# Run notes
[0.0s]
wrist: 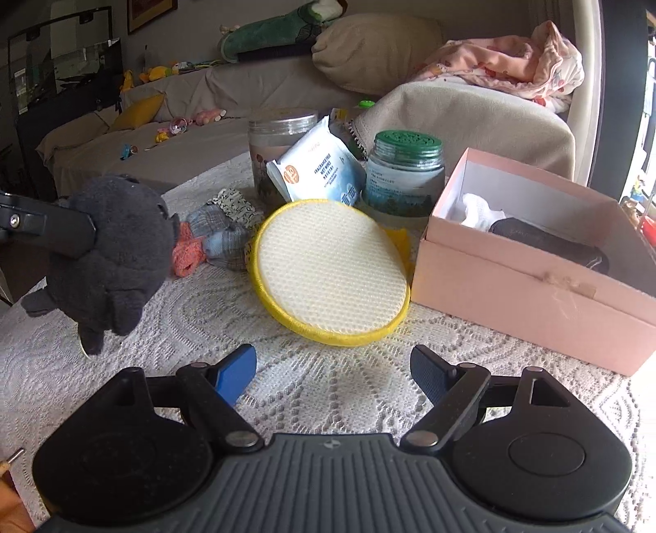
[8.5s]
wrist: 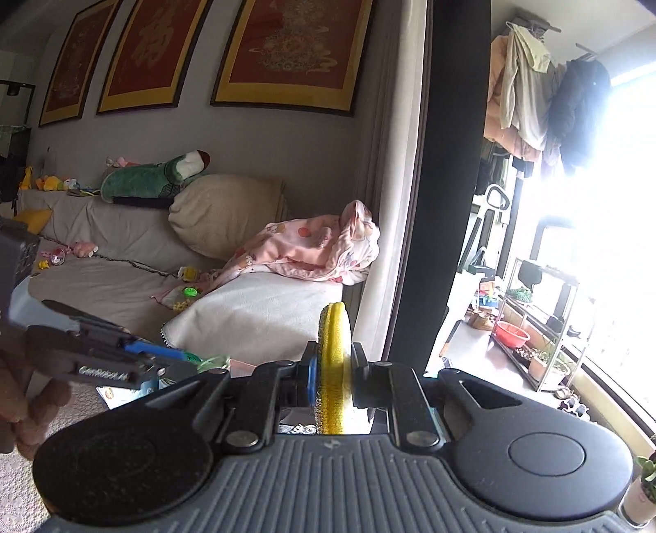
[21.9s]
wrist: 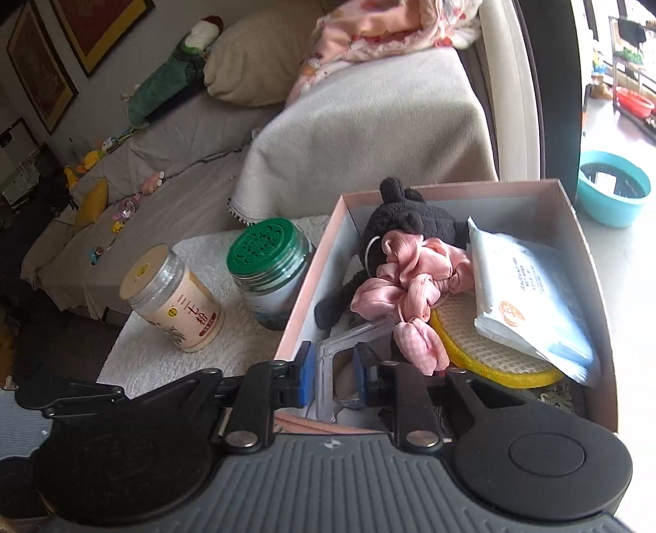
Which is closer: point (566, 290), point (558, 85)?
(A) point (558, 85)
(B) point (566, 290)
B
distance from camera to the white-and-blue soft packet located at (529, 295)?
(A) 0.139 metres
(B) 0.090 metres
A
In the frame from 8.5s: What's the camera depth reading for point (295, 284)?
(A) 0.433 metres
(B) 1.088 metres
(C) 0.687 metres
C
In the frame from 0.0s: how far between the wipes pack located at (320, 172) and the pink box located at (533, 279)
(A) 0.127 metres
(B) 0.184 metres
B
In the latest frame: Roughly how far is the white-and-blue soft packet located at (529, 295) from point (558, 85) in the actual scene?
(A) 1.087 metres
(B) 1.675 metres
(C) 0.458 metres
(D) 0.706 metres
D
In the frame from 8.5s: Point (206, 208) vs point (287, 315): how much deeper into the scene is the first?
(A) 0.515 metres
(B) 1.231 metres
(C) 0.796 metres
A
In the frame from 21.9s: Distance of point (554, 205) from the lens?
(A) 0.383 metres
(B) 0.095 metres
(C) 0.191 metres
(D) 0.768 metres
C
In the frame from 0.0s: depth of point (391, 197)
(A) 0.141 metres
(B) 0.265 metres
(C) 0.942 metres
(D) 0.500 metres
B
